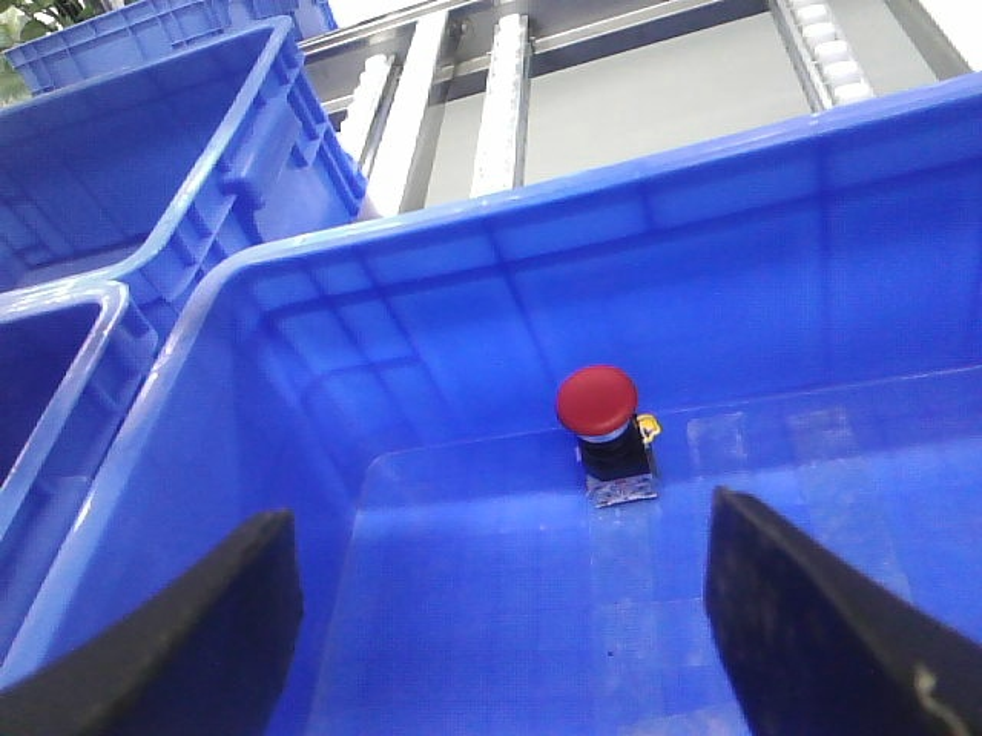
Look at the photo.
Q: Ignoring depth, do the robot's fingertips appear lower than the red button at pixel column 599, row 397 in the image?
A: Yes.
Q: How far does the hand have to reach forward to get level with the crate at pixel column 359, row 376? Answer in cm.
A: About 28.9 cm, forward only.
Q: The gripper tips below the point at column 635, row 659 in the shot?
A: No.
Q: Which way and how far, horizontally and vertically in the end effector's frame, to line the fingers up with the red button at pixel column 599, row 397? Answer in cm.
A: The gripper should go 4.8 cm to the right and 7.2 cm down.
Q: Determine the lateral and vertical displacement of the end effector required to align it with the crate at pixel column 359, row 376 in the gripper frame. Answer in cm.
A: Aligning the claw with the crate at pixel column 359, row 376 in the gripper's own frame takes 7.5 cm to the left and 8.9 cm down.
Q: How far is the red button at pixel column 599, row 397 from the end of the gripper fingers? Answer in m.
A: Looks like 0.238 m.
